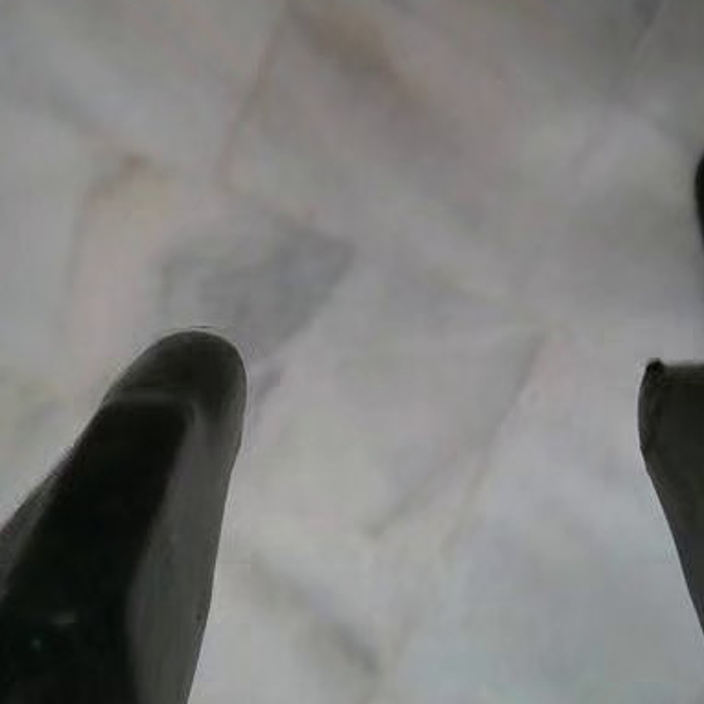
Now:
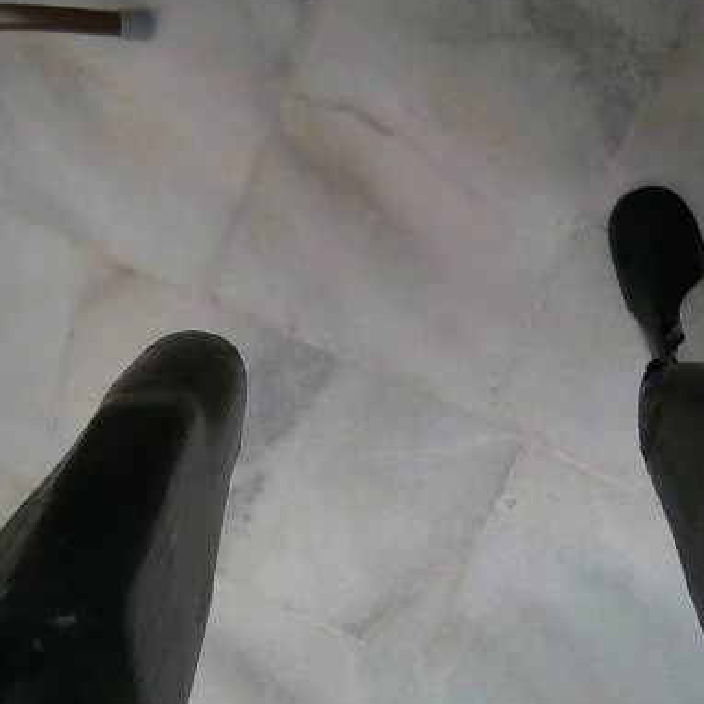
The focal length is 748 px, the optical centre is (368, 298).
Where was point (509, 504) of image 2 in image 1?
[531, 397]
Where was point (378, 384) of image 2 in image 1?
[397, 275]
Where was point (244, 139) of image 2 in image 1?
[258, 17]
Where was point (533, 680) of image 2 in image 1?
[552, 578]
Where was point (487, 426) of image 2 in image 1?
[510, 317]
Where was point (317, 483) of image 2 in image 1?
[333, 379]
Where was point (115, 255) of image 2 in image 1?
[123, 143]
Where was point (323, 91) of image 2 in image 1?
out of view
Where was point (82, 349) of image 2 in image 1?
[88, 243]
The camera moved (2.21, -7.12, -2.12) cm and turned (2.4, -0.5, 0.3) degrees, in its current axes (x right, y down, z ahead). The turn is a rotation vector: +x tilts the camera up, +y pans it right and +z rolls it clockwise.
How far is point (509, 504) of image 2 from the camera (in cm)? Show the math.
In image 1: (531, 397)
Lens distortion: small
Without the rotation = (531, 397) rotated by (-2.4, 0.5, -0.3) degrees = (540, 428)
Parallax in y = 428 - 504 = -76 px
Pixels from centre = 428 - 298 = 130 px
Depth = (focal length * move down - pixels from centre * move ahead) / parallax = (748 * (-7.12) - 130 * (-2.12)) / (-76) = (-5325.76 - (-275.6)) / (-76) = -5050.16 / (-76) = 66.4 cm
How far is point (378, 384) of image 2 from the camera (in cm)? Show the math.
In image 1: (397, 275)
Lens distortion: small
Without the rotation = (397, 275) rotated by (-2.4, 0.5, -0.3) degrees = (403, 306)
Parallax in y = 306 - 384 = -78 px
Pixels from centre = 306 - 298 = 8 px
Depth = (focal length * move down - pixels from centre * move ahead) / parallax = (748 * (-7.12) - 8 * (-2.12)) / (-78) = (-5325.76 - (-16.96)) / (-78) = -5308.8 / (-78) = 68.1 cm
